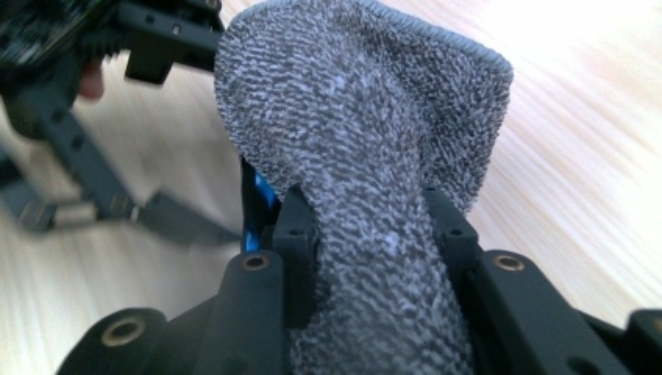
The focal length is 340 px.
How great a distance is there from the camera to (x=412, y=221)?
0.077m

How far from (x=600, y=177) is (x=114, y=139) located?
0.274 metres

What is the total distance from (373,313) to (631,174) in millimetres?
194

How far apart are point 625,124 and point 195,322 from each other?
0.247 meters

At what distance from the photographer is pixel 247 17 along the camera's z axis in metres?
0.106

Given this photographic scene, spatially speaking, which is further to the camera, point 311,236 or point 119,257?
point 119,257

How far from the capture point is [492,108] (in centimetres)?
11.7

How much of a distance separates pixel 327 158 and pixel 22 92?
0.102 m

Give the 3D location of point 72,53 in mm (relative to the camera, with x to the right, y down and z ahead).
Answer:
(-94, -48, 122)

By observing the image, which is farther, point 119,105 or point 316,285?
point 119,105

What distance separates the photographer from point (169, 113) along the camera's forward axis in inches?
8.14

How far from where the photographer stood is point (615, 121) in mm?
199

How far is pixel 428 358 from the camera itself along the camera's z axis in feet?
0.201

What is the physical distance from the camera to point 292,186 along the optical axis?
0.093 metres

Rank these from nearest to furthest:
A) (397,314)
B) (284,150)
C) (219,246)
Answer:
(397,314) → (284,150) → (219,246)

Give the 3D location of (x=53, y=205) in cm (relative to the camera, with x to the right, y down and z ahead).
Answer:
(-8.7, 0.6, 10.6)

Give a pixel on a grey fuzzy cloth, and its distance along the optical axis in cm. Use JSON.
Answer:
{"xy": [359, 102], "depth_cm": 9.2}

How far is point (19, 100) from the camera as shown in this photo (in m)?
0.108
